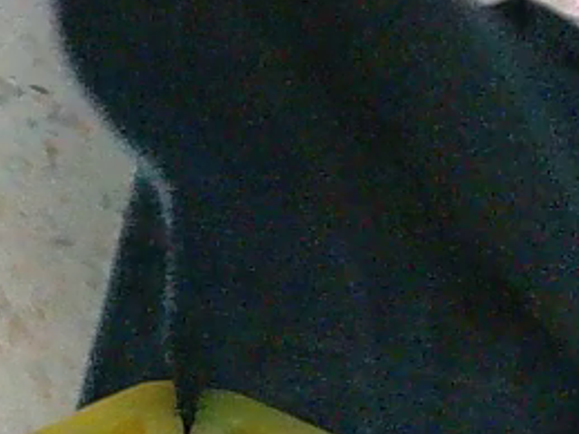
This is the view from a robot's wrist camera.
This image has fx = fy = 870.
closest to lens, the surface at x=258, y=191 or the surface at x=568, y=50: the surface at x=258, y=191
farther object (the surface at x=309, y=25 | the surface at x=428, y=291): the surface at x=428, y=291
d(the surface at x=365, y=146, the surface at x=548, y=224): 39 millimeters
estimated depth of the surface at x=365, y=146: 150 millimeters
the surface at x=490, y=327 depth: 169 millimeters
